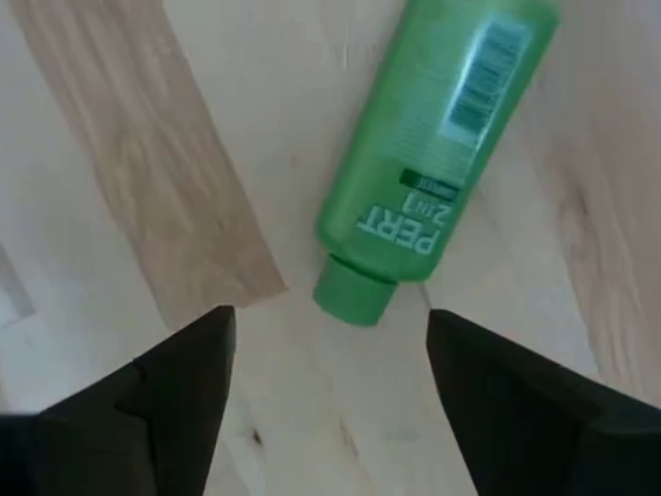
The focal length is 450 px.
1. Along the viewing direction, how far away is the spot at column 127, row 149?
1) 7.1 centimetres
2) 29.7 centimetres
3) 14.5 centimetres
3) 14.5 centimetres
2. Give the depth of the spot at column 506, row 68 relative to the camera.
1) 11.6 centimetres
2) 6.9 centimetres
1) 11.6 centimetres
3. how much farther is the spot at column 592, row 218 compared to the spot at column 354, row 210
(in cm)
2.7 centimetres.
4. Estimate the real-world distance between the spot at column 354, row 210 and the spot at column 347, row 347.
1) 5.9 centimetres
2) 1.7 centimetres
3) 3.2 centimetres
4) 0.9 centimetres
1) 5.9 centimetres
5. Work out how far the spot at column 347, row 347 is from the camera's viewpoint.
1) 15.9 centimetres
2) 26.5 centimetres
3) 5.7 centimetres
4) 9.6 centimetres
1) 15.9 centimetres
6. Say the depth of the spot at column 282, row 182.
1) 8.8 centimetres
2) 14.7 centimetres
2) 14.7 centimetres
